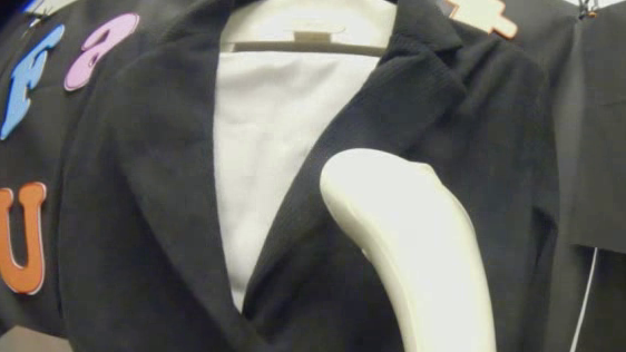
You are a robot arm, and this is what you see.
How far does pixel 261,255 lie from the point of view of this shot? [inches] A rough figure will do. Pixel 261,255 sits about 8 in away.
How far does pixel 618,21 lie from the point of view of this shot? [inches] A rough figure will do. Pixel 618,21 sits about 21 in away.
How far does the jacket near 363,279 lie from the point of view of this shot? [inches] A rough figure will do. The jacket near 363,279 sits about 8 in away.
